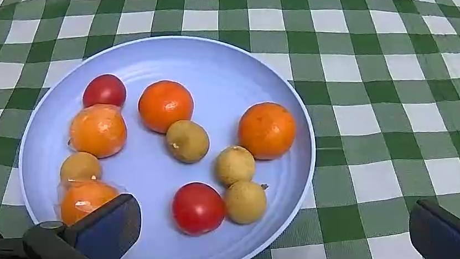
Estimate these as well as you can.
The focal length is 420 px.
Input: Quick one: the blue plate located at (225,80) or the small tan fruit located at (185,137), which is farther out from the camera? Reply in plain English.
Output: Of the small tan fruit located at (185,137) and the blue plate located at (225,80), the one farther from the camera is the blue plate.
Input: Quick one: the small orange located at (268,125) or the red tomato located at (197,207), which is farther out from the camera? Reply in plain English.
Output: Of the red tomato located at (197,207) and the small orange located at (268,125), the one farther from the camera is the small orange.
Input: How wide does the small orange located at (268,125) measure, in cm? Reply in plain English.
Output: The breadth of the small orange located at (268,125) is about 3.8 cm.
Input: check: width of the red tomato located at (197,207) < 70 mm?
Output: Yes.
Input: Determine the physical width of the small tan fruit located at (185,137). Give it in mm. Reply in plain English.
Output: The estimated width of the small tan fruit located at (185,137) is 30 mm.
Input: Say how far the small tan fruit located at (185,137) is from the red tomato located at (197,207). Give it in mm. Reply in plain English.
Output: The vector from the small tan fruit located at (185,137) to the red tomato located at (197,207) has a length of 52 mm.
